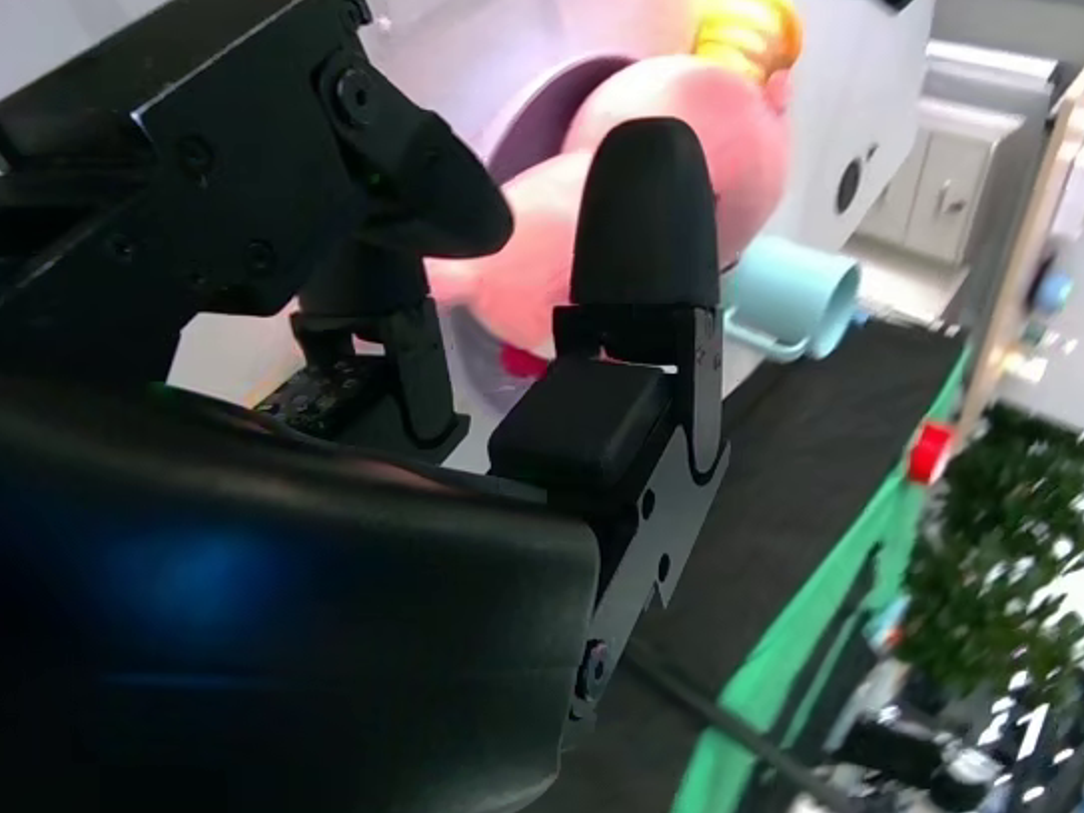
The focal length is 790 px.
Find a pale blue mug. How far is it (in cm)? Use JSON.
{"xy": [791, 298], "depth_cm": 56.0}
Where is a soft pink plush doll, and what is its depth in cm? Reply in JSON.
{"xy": [512, 288], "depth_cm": 31.8}
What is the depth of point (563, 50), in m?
0.393
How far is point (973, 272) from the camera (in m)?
2.193
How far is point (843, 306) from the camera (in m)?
0.595
